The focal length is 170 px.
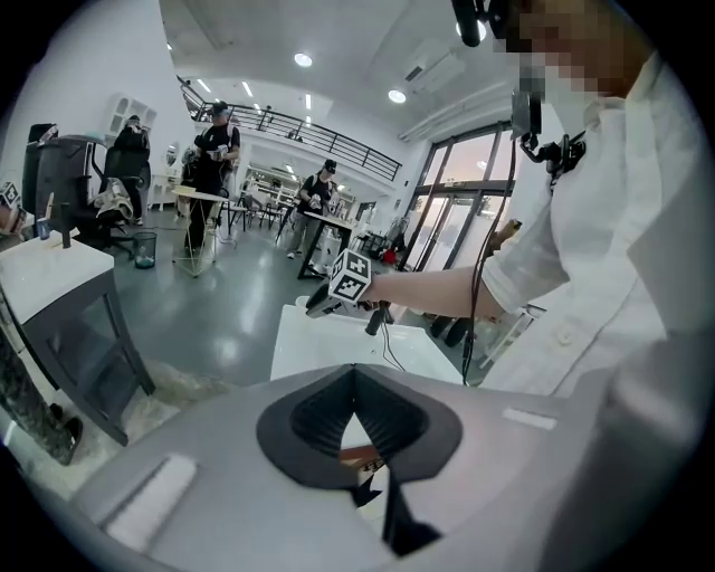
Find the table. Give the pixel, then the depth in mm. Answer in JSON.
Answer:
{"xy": [324, 348], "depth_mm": 439}

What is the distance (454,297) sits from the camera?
0.950 ft

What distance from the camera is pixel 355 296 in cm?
34.8

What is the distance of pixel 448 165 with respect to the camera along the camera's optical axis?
3.68 metres

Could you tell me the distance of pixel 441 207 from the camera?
3708 millimetres

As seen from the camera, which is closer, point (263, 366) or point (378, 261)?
point (263, 366)

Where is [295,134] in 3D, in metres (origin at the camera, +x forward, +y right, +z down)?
(4.022, -1.891, -4.670)

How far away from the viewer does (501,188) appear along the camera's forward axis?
229.5cm

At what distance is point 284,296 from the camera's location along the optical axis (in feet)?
4.66

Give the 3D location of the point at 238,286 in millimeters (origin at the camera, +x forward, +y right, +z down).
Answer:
(1258, -997, 12)

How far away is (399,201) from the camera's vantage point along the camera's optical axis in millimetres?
5049

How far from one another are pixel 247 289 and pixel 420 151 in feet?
20.35

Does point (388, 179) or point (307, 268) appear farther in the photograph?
point (388, 179)

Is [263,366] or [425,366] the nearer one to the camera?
[425,366]

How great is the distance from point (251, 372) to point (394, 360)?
699 millimetres

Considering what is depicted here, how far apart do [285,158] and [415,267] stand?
5.37 meters

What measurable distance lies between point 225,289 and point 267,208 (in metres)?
3.46

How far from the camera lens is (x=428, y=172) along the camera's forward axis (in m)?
4.45
